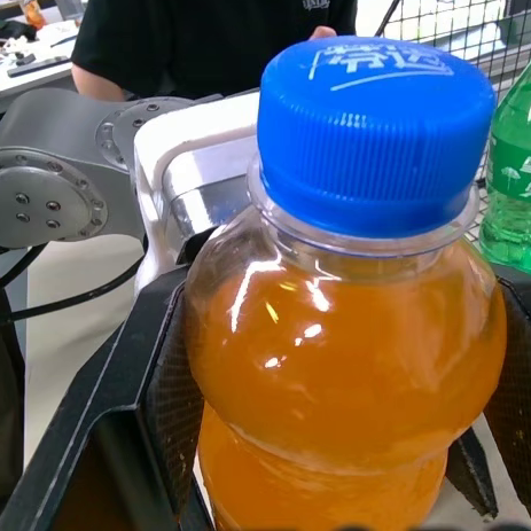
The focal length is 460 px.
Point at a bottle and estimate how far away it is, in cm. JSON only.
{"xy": [345, 336], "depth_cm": 6.5}
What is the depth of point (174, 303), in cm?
7.6
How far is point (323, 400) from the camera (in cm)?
6.5
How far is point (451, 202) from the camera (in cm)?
5.8
